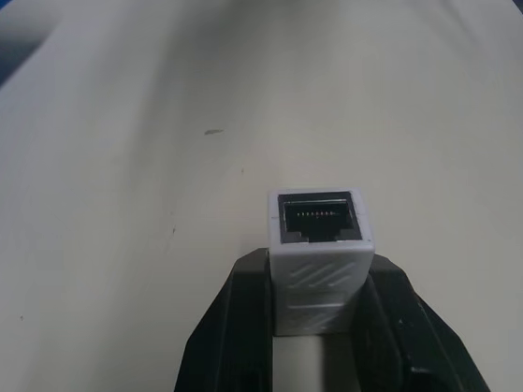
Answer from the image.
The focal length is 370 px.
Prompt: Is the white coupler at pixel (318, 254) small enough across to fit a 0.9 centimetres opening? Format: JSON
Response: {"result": false}

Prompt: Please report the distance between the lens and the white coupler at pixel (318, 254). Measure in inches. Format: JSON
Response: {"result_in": 2.8}

